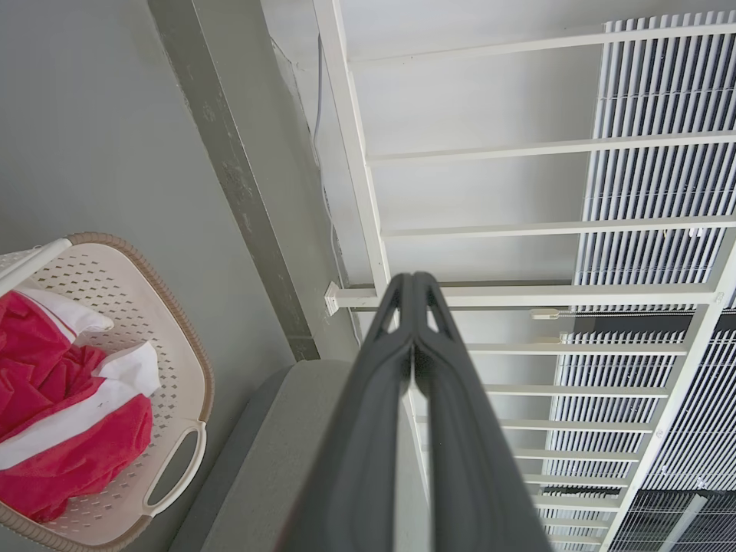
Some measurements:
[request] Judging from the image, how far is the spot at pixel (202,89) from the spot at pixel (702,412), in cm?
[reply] approx. 161.8 centimeters
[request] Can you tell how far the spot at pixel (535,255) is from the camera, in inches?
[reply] approx. 42.4 inches
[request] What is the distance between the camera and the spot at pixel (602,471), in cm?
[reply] approx. 130.0 centimeters
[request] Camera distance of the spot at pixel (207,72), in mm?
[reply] approx. 617 millimeters
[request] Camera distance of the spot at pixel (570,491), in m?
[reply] approx. 1.374 meters
